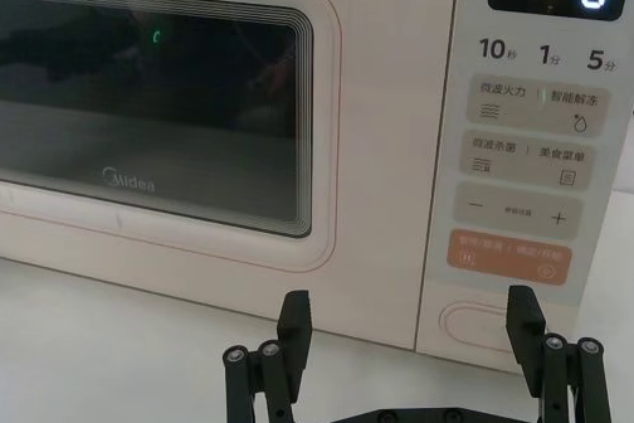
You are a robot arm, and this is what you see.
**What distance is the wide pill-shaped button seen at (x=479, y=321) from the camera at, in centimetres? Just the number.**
26.3

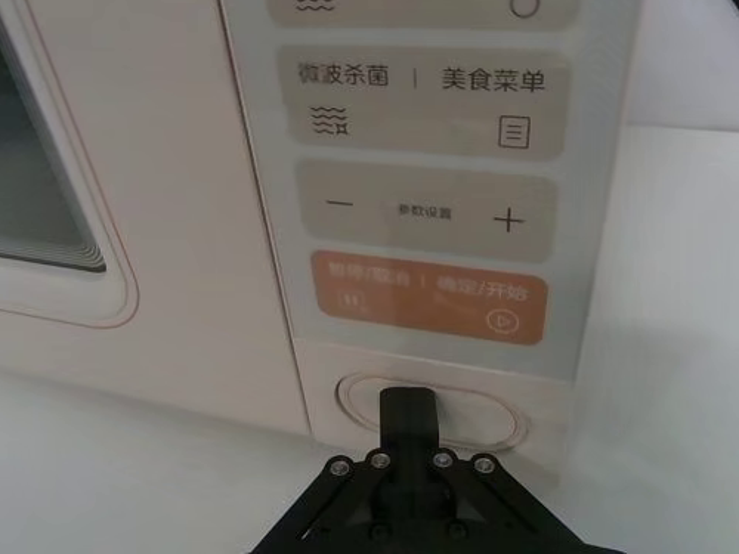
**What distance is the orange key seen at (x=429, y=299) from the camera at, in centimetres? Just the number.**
14.5

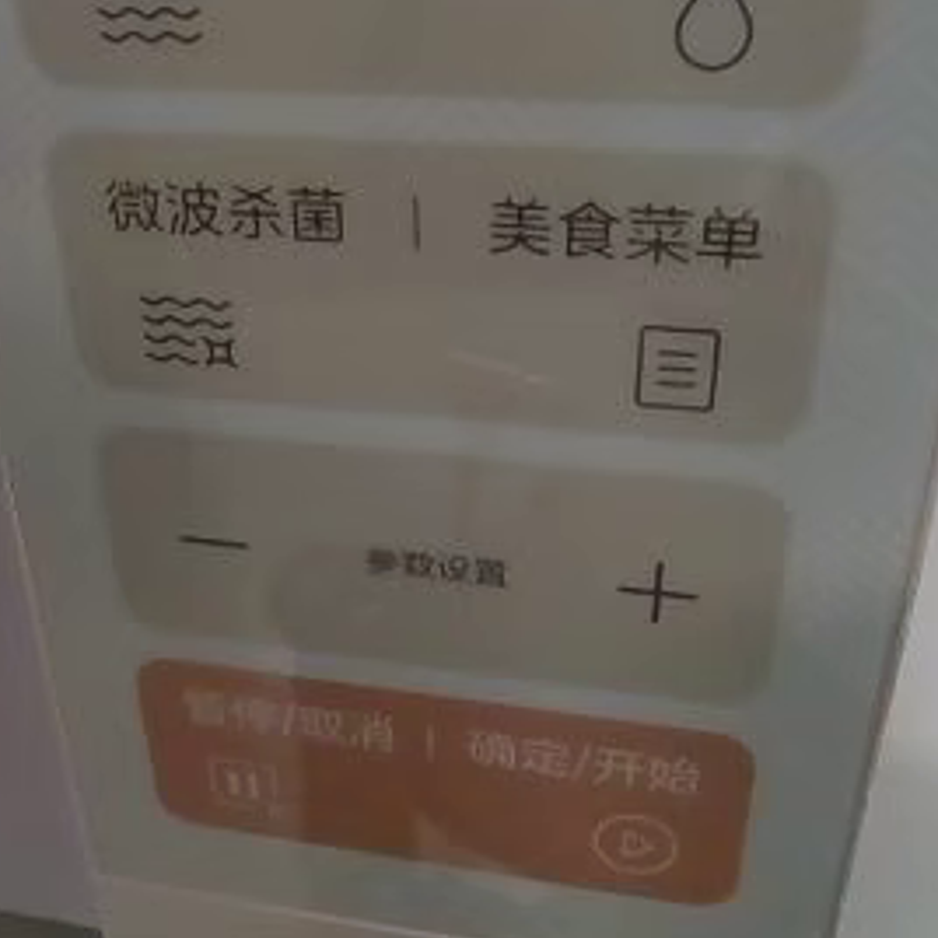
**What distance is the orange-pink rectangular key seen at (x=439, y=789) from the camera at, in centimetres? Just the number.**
13.3

